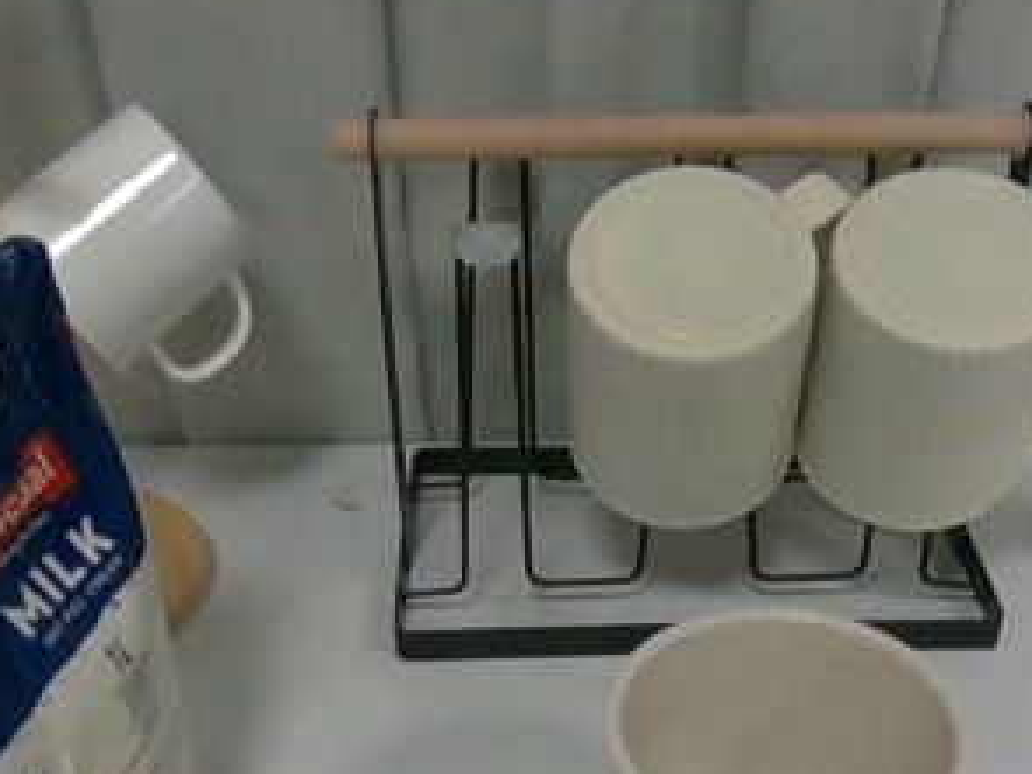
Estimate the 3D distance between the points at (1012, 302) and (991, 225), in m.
0.045
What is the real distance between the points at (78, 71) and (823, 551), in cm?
33.8
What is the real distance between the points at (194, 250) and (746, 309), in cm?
20.4
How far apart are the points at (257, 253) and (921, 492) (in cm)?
25.2
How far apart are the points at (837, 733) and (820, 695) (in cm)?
1.2
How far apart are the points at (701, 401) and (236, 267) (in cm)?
18.6
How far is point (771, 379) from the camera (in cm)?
41.8
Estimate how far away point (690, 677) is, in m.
0.380
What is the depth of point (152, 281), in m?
0.476
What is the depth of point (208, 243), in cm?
49.2
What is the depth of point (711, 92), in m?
0.549
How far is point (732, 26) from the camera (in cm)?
51.1
